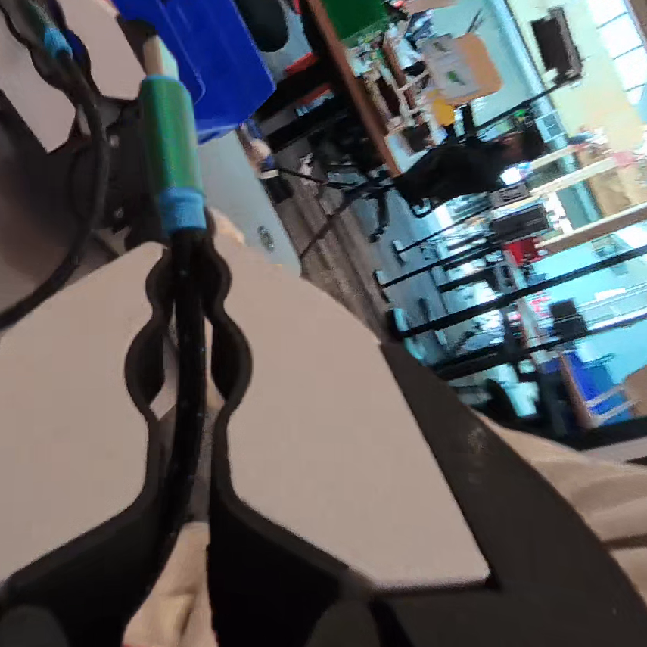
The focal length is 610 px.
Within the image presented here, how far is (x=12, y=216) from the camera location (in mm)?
340

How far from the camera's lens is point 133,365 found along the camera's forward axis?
0.088 m

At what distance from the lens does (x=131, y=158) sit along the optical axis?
32.4 centimetres

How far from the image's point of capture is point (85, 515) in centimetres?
6.6
